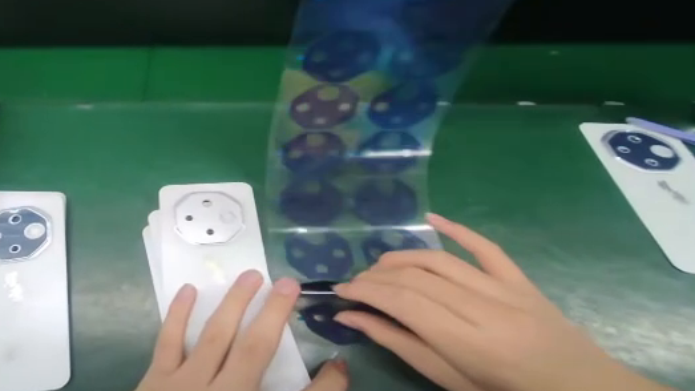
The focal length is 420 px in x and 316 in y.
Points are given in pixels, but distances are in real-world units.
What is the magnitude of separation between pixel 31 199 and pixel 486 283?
311 mm

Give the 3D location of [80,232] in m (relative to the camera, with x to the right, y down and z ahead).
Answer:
(-0.198, 0.046, 0.295)

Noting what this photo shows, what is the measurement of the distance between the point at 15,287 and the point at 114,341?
0.087 metres

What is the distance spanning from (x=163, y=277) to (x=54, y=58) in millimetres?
396

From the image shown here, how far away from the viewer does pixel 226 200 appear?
0.331 metres

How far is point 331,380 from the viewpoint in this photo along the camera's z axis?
0.287m

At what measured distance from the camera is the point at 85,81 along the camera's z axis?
0.382 meters

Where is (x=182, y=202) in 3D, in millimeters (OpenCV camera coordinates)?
(-122, 12, 318)

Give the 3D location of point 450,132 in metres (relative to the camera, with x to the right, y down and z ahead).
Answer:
(0.089, -0.078, 0.445)

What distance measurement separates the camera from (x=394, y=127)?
0.349 m

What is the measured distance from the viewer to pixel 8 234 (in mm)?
267

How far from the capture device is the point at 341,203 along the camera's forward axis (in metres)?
0.365

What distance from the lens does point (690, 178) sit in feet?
1.597

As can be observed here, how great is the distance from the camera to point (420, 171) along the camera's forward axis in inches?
15.04

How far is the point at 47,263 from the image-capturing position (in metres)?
0.271
